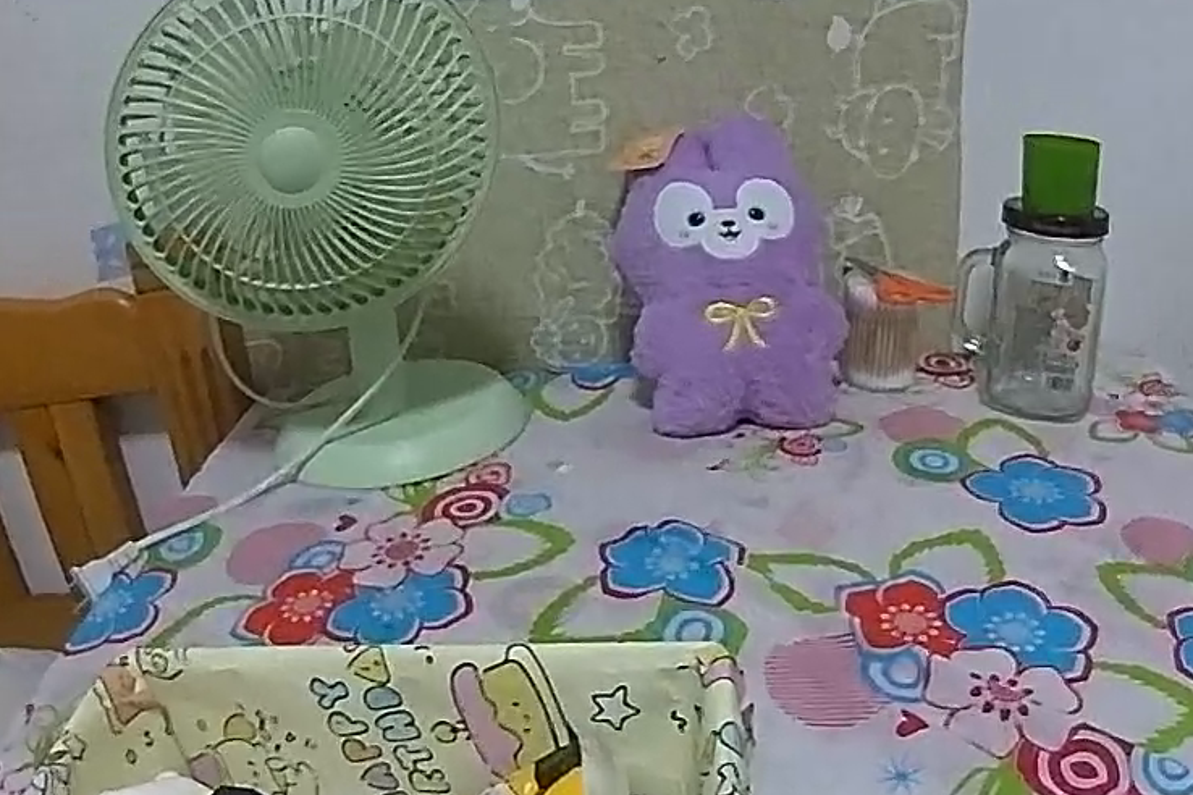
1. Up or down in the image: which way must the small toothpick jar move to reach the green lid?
up
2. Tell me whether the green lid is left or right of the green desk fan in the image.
right
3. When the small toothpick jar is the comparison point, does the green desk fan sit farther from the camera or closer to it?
closer
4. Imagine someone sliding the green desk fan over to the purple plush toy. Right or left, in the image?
right
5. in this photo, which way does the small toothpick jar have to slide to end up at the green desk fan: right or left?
left
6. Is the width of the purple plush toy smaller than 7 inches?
yes
